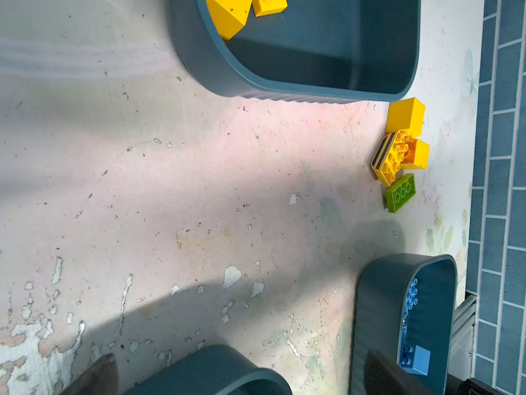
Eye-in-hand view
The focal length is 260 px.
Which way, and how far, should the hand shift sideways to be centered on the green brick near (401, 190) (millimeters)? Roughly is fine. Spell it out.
Right two hundred forty-two millimetres
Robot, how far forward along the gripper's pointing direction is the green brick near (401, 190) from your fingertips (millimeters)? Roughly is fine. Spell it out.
Two hundred ninety millimetres
